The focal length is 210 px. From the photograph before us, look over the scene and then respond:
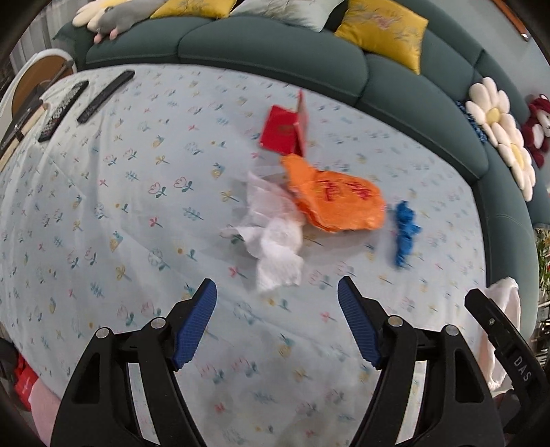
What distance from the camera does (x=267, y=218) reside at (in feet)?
0.64

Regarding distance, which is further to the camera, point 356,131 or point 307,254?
point 356,131

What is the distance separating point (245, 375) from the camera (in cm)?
15.3

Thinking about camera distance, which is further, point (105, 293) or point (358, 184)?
point (358, 184)

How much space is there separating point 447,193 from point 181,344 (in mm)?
437

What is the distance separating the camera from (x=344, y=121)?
30.3 centimetres

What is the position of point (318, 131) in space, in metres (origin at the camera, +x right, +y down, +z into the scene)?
(0.061, -0.132, 0.281)

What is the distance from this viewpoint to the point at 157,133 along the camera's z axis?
0.761ft

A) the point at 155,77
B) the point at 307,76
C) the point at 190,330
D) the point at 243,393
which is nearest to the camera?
the point at 190,330

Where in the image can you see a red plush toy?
(537, 128)

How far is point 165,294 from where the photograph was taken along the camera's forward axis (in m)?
0.17

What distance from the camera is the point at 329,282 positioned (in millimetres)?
201

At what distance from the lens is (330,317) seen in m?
0.19

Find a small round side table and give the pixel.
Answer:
(31, 78)

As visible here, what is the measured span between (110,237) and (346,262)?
0.25m

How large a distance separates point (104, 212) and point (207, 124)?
172 mm

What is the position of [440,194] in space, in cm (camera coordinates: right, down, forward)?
(29.1, -5.1, 28.9)

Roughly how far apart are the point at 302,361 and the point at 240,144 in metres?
0.25

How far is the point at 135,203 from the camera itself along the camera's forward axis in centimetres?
19.3

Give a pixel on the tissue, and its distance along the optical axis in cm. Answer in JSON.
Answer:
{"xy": [275, 240], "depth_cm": 18.4}
